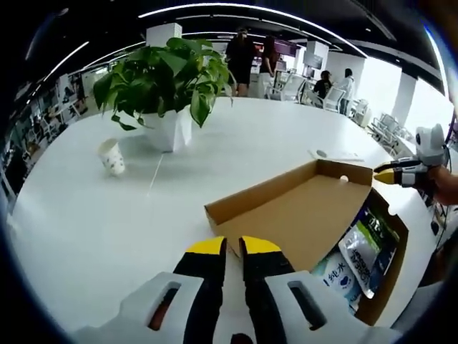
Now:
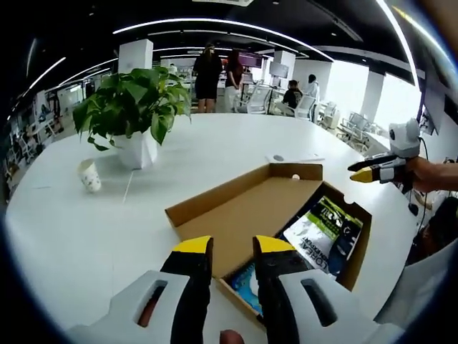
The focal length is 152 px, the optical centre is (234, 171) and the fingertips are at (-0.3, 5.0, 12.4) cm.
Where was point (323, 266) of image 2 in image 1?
[366, 281]
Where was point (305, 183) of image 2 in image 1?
[353, 187]
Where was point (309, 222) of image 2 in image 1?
[359, 233]
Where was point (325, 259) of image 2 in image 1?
[368, 273]
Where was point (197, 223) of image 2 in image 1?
[240, 222]
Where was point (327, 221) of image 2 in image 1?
[373, 232]
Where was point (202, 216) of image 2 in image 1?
[246, 214]
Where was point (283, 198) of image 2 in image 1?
[333, 202]
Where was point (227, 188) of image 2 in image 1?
[275, 184]
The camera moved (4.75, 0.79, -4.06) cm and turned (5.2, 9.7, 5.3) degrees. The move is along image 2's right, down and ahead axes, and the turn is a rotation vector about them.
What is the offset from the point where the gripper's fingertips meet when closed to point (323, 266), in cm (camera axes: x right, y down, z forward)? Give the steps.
Match in image 1: (366, 281)
Lens distortion: too large to triangulate
Depth by eye ≈ 16.0 cm
Right of the camera ≈ 13.0 cm
Down from the camera ≈ 13.9 cm
Offset = (right, down, depth) - fingertips = (13.0, 13.9, 16.0) - (-0.3, 5.0, 12.4) = (13.3, 8.9, 3.6) cm
Between the fingers? no
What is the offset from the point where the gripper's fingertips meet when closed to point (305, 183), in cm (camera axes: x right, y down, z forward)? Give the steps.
Match in image 1: (353, 187)
Lens distortion: too large to triangulate
Depth by eye ≈ 31.2 cm
Right of the camera ≈ 15.8 cm
Down from the camera ≈ 2.9 cm
Offset = (right, down, depth) - fingertips = (15.8, 2.9, 31.2) - (-0.3, 5.0, 12.4) = (16.1, -2.1, 18.8) cm
Between the fingers? no
